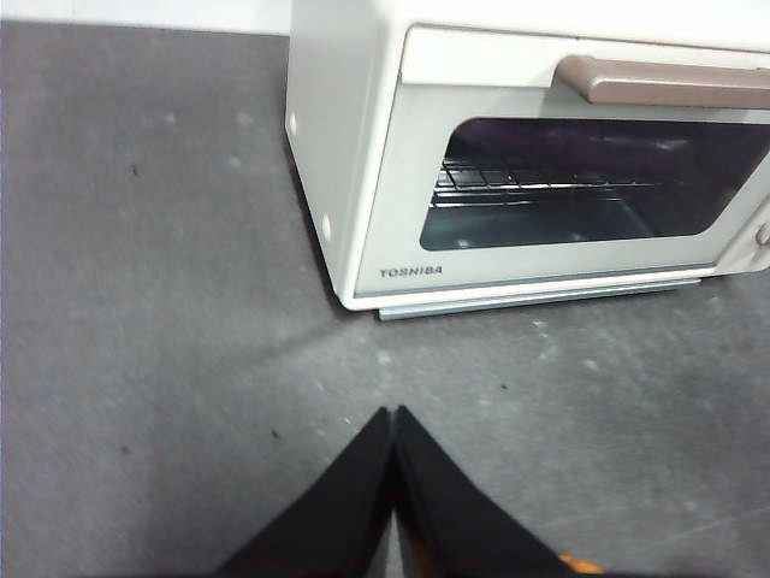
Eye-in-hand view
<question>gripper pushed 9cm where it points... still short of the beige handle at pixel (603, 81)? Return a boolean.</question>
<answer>True</answer>
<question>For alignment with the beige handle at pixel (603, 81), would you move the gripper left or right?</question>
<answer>right</answer>
